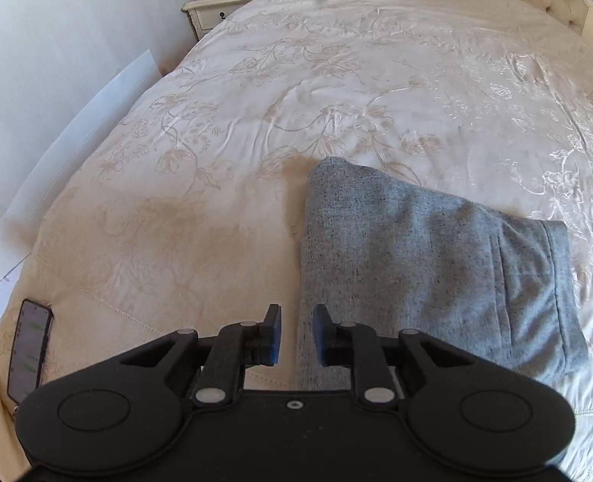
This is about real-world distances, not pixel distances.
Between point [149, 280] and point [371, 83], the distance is 401 mm.
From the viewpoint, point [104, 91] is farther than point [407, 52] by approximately 418 mm.
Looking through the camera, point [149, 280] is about 269 mm away.
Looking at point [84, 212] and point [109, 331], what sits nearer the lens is point [109, 331].
